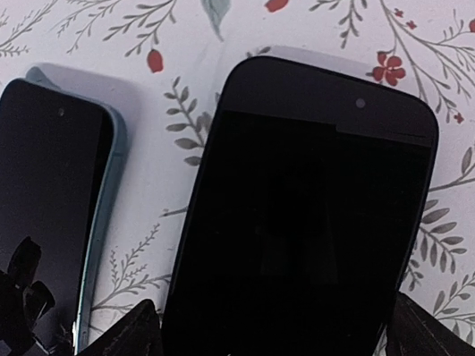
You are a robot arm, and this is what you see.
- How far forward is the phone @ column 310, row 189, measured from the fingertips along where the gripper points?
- 1.7 cm
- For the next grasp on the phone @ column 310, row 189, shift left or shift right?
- right
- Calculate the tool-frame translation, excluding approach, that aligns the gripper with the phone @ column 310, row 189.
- right by 1.1 cm and up by 4.0 cm
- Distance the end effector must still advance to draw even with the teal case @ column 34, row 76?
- 4.9 cm
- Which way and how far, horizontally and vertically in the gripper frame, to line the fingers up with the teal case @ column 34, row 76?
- left by 10.6 cm and up by 7.6 cm
